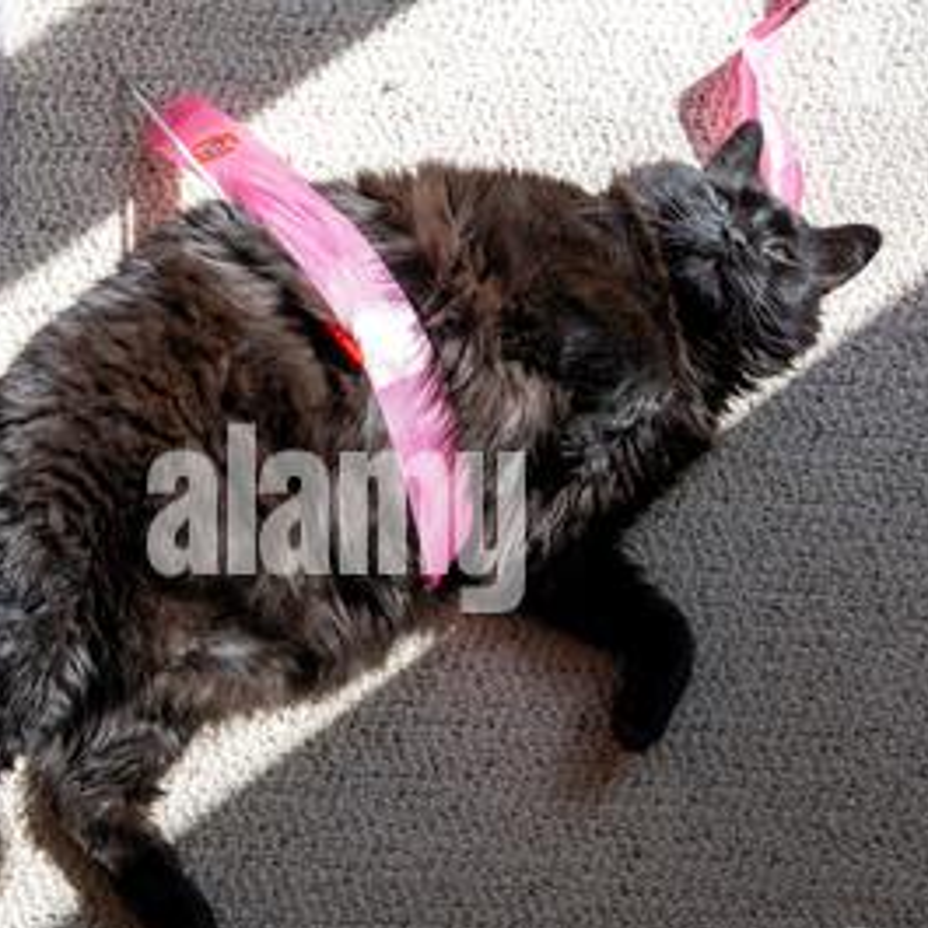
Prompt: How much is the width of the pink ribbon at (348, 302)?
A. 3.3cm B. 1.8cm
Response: A.

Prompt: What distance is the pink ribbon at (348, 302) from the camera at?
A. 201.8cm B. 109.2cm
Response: B.

